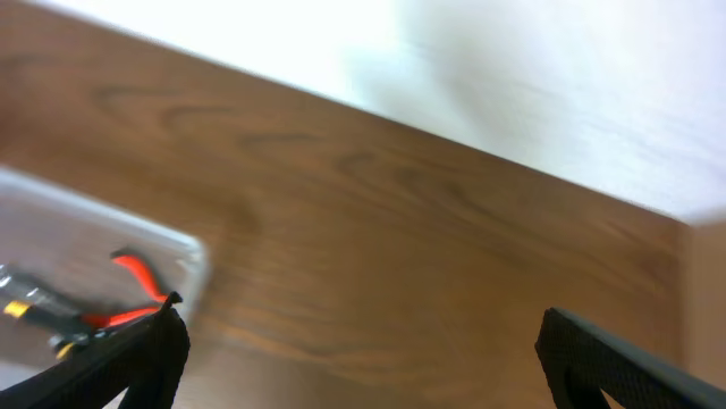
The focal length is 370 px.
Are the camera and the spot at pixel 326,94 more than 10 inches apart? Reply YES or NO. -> YES
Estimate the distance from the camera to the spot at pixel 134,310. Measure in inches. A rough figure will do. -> In this image, the depth of the spot at pixel 134,310 is roughly 16 inches.
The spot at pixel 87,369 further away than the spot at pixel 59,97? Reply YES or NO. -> NO
